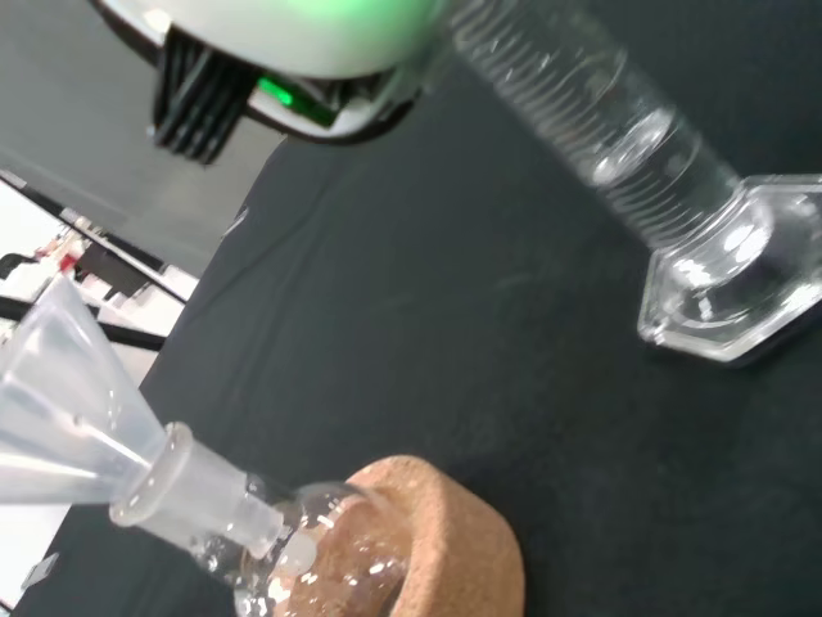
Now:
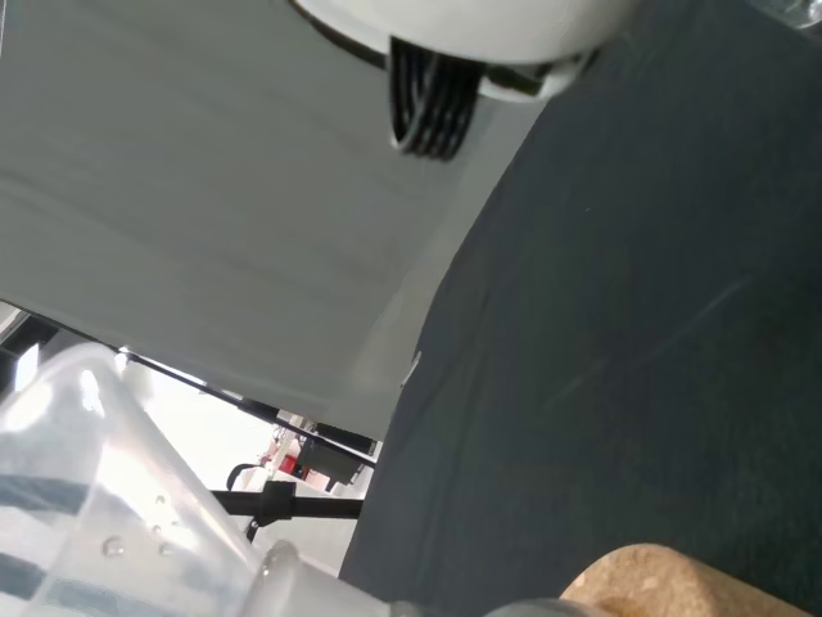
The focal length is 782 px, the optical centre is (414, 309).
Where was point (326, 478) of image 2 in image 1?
[107, 287]
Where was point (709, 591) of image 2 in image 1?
[446, 497]
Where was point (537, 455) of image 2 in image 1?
[345, 352]
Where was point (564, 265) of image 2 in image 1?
[402, 190]
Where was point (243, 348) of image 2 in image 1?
[44, 139]
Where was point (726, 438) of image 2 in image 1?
[484, 387]
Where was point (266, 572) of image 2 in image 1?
[172, 446]
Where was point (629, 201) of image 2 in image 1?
[468, 158]
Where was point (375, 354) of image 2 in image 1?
[190, 180]
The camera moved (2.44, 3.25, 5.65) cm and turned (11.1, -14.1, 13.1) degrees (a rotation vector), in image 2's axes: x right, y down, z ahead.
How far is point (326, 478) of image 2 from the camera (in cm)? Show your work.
Same point in image 1: (107, 287)
Lens distortion: small
Corrected for the turn = (107, 287) rotated by (-11.1, 14.1, -13.1) degrees = (328, 482)
Shift in y = 482 - 478 = 4 px, too small to triangulate
Depth by eye ≈ 513.1 cm
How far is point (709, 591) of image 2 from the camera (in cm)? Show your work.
Same point in image 1: (446, 497)
Lens distortion: small
Corrected for the turn = (446, 497) rotated by (-11.1, 14.1, -13.1) degrees = (720, 643)
Shift in y = 643 - 591 = 52 px
Pixels from centre = 643 - 309 = 334 px
Depth = (focal length · move down - pixels from centre · move ahead) / shift = (782 · 3.25 - 334 · 5.65) / 52 = (2541.5 - 1887.1) / 52 = 654.4 / 52 = 12.6 cm
